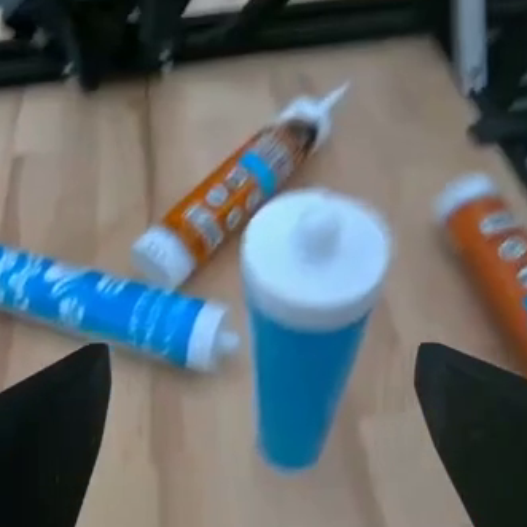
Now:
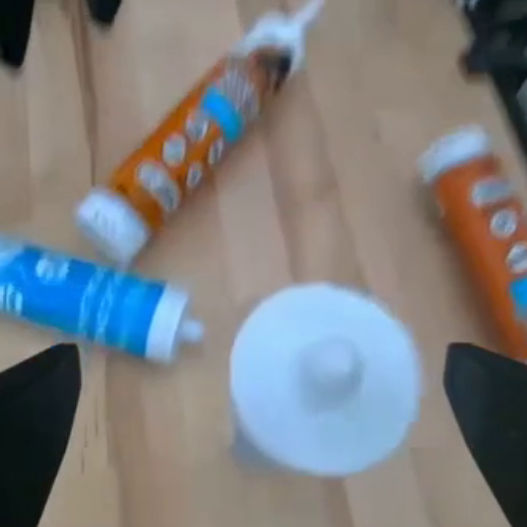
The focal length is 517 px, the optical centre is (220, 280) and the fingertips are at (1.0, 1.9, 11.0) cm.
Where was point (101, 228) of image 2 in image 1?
[153, 255]
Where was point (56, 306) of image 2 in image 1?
[111, 317]
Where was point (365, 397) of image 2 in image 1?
[344, 248]
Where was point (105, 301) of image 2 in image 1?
[153, 313]
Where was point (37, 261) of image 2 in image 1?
[98, 281]
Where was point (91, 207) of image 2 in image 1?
[146, 240]
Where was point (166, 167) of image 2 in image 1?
[209, 208]
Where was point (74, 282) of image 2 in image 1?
[127, 297]
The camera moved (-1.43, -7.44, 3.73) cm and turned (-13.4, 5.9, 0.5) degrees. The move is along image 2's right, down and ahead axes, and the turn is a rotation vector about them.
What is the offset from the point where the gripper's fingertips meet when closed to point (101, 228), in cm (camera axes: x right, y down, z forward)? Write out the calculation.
In image 1: (153, 255)
Lens distortion: small
With the camera's turn undone = (153, 255) rotated by (13.4, -5.9, -0.5) degrees = (93, 129)
Parallax in y = 129 - 228 = -99 px
Pixels from centre = 129 - 280 = -151 px
Depth = (focal length * move down - pixels from centre * move ahead) / parallax = (517 * (-7.44) - (-151) * 3.73) / (-99) = (-3846.48 - (-563.23)) / (-99) = -3283.25 / (-99) = 33.2 cm
Right of the camera = (x - centre x) * depth / focal length = (101 - 220) * 33.2 / 517 = -7.6 cm
Down from the camera = (y - centre y) * depth / focal length = (228 - 280) * 33.2 / 517 = -3.3 cm
From the fingertips = (right, down, depth) - fingertips = (-7.6, -3.3, 33.2) - (1.0, 1.9, 11.0) = (-8.6, -5.2, 22.2) cm
Would closing now pinch that exact spot? no
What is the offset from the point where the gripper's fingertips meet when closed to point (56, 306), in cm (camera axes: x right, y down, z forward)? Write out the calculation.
In image 1: (111, 317)
Lens distortion: small
With the camera's turn undone = (111, 317) rotated by (13.4, -5.9, -0.5) degrees = (52, 196)
Parallax in y = 196 - 306 = -110 px
Pixels from centre = 196 - 280 = -84 px
Depth = (focal length * move down - pixels from centre * move ahead) / parallax = (517 * (-7.44) - (-84) * 3.73) / (-110) = (-3846.48 - (-313.32)) / (-110) = -3533.16 / (-110) = 32.1 cm
Right of the camera = (x - centre x) * depth / focal length = (56 - 220) * 32.1 / 517 = -10.2 cm
Down from the camera = (y - centre y) * depth / focal length = (306 - 280) * 32.1 / 517 = 1.6 cm
From the fingertips = (right, down, depth) - fingertips = (-10.2, 1.6, 32.1) - (1.0, 1.9, 11.0) = (-11.2, -0.3, 21.1) cm
Would closing now pinch that exact spot? no
